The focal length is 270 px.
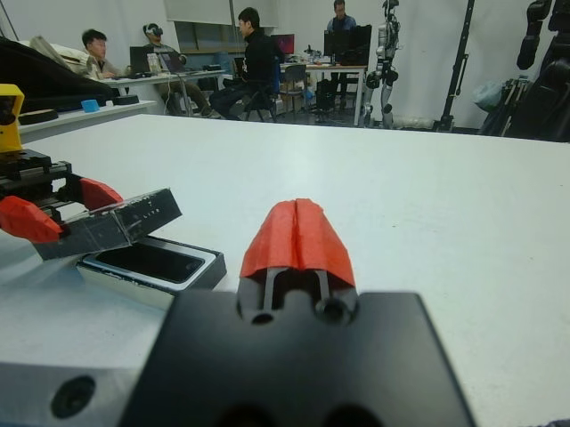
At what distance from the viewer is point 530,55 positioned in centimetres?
159.7

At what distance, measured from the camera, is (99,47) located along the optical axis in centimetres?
227.6

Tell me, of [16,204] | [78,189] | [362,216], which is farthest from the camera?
[362,216]

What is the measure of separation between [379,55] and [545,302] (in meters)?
3.000

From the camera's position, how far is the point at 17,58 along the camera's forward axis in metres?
0.893

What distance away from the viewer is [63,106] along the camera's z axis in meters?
1.011

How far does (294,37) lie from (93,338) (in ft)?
13.509

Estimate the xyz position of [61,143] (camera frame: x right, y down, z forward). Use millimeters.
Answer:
(-532, -199, 599)

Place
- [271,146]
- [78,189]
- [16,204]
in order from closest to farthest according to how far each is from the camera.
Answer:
[16,204] → [78,189] → [271,146]

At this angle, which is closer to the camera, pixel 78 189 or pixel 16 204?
pixel 16 204

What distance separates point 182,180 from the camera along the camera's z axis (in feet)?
1.304

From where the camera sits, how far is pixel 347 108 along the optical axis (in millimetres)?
3563

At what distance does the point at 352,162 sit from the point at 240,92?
2522 millimetres

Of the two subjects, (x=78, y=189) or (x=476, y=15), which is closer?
(x=78, y=189)

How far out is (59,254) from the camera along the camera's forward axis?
0.211 m

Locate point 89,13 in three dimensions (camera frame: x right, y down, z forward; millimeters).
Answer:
(-1852, -1970, 2322)

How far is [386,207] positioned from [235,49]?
4.483 meters

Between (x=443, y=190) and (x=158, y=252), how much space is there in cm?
33.8

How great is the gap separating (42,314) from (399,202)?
0.351m

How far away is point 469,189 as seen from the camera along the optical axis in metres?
0.349

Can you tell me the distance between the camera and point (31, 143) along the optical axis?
61.5cm

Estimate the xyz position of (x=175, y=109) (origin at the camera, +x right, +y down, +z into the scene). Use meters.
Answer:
(-1.350, -1.387, 3.045)

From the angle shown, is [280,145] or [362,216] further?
[280,145]
